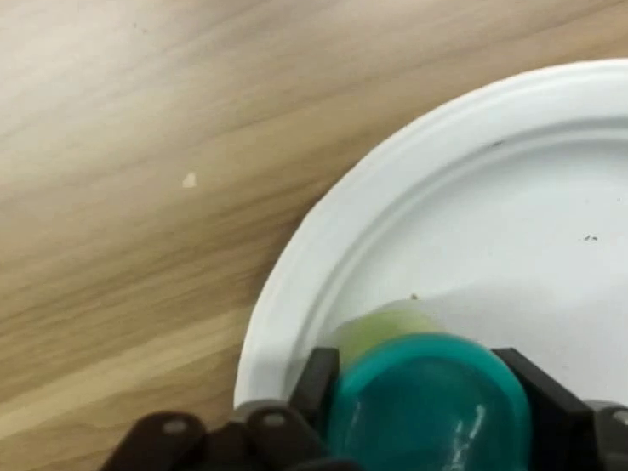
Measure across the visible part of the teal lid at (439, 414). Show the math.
Physical size ≈ 4.9 cm
Edges: (331, 404), (531, 423)
Size in pixels = √((531 - 331)² + (423 - 404)²) = 201 px
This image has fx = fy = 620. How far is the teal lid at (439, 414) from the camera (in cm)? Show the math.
Distance = focal length × physical size / size in pixels = 620 × 4.9 / 201 = 15.1 cm
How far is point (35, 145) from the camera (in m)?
0.189
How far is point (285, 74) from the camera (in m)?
0.187
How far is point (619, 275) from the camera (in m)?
0.208
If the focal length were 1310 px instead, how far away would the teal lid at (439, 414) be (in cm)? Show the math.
Distance = focal length × physical size / size in pixels = 1310 × 4.9 / 201 = 31.9 cm
